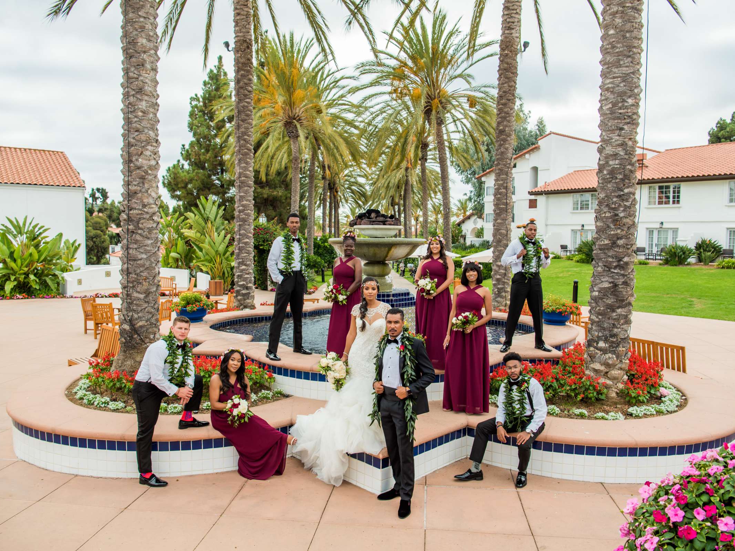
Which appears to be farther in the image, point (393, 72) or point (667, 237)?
point (667, 237)

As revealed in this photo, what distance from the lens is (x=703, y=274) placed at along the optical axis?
2557 cm

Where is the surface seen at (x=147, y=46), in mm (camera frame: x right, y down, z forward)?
(-2928, -3047, 6741)

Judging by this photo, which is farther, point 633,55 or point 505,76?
point 505,76

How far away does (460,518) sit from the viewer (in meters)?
4.30

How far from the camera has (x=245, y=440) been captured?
5028 millimetres

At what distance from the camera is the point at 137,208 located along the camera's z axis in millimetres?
6589

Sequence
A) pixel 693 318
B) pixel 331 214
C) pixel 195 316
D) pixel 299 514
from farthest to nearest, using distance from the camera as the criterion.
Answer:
pixel 331 214 > pixel 693 318 > pixel 195 316 > pixel 299 514

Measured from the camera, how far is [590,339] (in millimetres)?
6217

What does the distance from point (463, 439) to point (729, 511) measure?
132 inches

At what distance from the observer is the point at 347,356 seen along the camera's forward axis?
5321 millimetres

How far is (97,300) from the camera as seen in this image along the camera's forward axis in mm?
18863

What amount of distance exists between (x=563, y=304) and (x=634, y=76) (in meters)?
4.98

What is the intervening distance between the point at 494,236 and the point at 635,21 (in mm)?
6479

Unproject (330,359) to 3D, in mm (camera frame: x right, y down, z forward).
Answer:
(-378, 849, 5115)

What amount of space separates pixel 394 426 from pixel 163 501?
86.0 inches

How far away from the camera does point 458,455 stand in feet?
18.0

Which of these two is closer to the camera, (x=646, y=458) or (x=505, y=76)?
(x=646, y=458)

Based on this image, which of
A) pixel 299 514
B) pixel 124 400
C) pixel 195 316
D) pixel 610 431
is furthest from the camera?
pixel 195 316

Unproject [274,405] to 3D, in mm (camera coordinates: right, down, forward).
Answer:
(-1116, 1562, 6058)

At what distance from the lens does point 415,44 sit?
1920 cm

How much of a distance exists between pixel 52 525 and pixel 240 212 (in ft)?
27.6

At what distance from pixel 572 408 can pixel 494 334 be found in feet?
12.8
